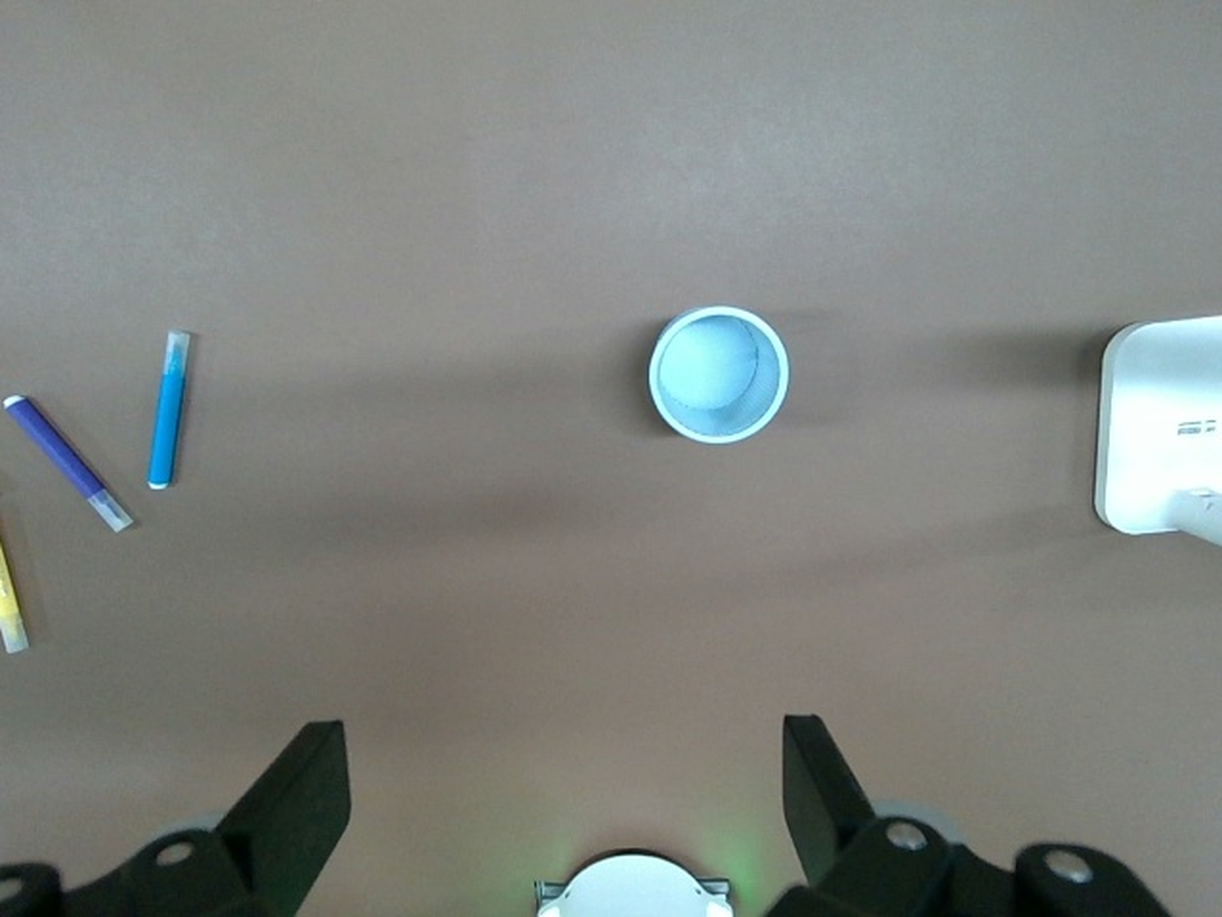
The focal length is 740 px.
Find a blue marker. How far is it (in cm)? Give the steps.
Location: (20, 405)
Edge pixels: (11, 398), (126, 526)
Size in the image = √((126 - 11)² + (526 - 398)²) = 172 px
True size ≈ 13.1 cm
Depth = focal length × true size / size in the image = 740 × 13.1 / 172 = 56.4 cm
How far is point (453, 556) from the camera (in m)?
0.625
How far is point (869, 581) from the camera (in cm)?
62.4
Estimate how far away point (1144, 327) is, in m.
0.550
